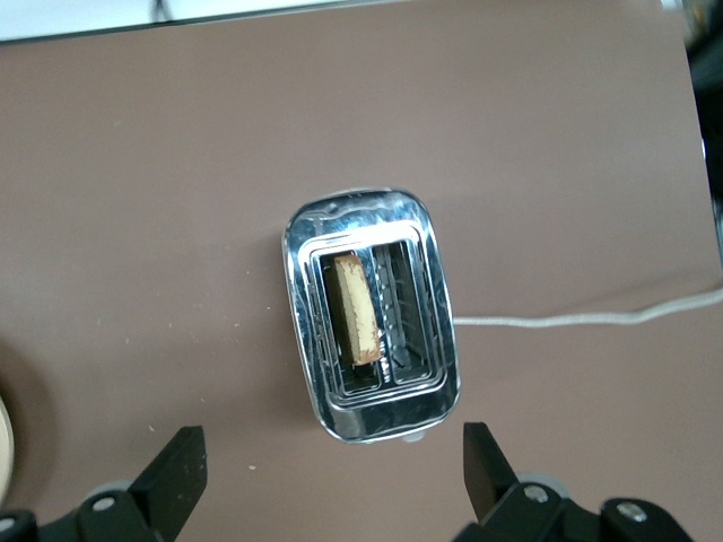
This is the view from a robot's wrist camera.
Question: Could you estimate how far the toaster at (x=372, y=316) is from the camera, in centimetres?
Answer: 40.4 centimetres.

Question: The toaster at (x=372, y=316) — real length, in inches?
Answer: 9.7 inches.

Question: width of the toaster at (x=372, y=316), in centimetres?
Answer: 15.6 centimetres.

